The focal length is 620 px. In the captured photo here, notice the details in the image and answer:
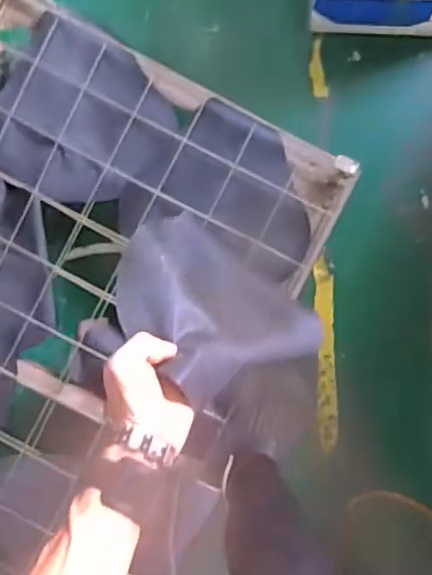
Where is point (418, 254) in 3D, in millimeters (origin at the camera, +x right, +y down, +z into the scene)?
(452, -76, 1341)

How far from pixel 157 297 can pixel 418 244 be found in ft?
3.004

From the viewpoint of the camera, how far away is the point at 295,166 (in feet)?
3.669

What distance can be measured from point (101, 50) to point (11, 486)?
792mm

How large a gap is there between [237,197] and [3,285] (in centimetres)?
44.7

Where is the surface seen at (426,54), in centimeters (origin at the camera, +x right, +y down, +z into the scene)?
(45.0, -49.9, 126.1)

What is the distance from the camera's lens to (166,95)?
3.659ft

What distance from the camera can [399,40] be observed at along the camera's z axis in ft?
4.076

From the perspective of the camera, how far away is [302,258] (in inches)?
43.58

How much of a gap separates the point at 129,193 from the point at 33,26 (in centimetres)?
37.3

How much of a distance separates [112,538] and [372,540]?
97.8 cm

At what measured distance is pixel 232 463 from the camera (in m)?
1.190

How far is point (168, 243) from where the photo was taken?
62.9cm

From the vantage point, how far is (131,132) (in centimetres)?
113.0

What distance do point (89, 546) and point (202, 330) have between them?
0.200m

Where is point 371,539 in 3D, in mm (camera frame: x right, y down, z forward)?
(324, 514, 1286)

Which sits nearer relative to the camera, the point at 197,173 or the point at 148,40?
the point at 197,173

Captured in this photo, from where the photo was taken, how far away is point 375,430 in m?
1.436

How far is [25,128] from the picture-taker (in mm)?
1141
